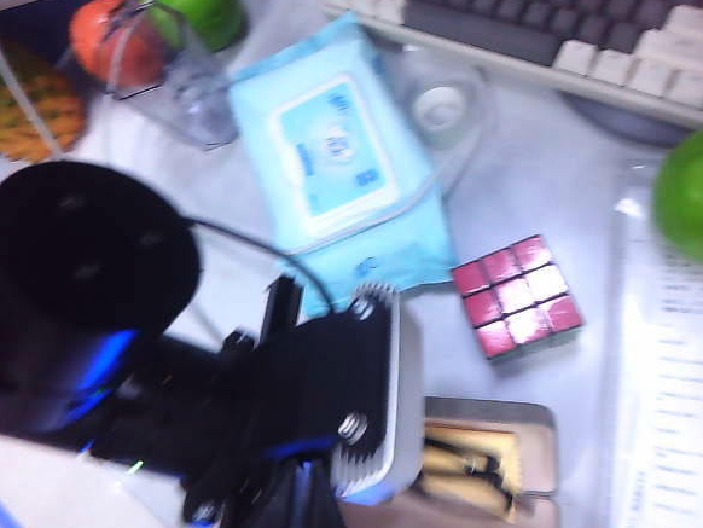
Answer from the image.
- the spot at pixel [683, 425] depth: 31.7 cm
- the spot at pixel [88, 494] camera depth: 44.0 cm
- distant one of the spot at pixel [524, 251], the spot at pixel [282, 238]: The spot at pixel [282, 238]
- distance camera to the spot at pixel [123, 479]: 43.3 cm
- more distant: the spot at pixel [17, 160] or the spot at pixel [333, 7]: The spot at pixel [17, 160]
- the spot at pixel [17, 160] → the spot at pixel [123, 479] length: 30.4 cm
